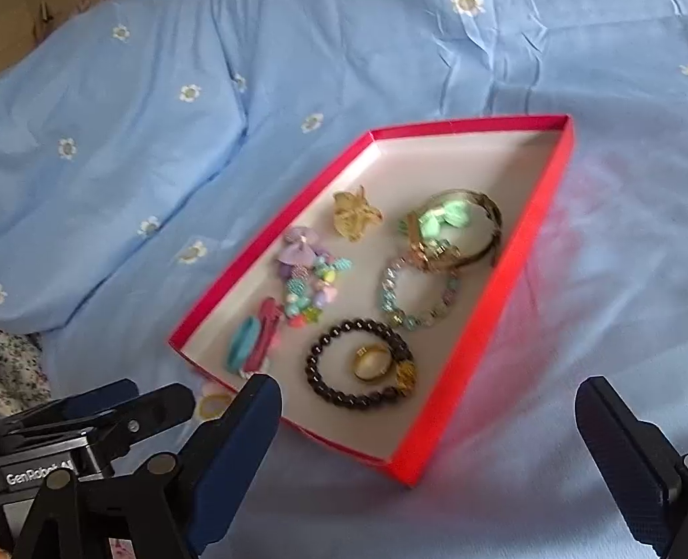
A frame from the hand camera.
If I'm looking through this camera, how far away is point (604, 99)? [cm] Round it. 30 centimeters.
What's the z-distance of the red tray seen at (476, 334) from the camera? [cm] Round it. 17 centimeters.
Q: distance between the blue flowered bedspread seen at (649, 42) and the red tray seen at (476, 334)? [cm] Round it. 45 centimeters.
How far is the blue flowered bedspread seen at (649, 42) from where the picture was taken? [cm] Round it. 32 centimeters.
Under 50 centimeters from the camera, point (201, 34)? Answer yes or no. No.
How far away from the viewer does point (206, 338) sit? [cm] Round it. 31 centimeters.
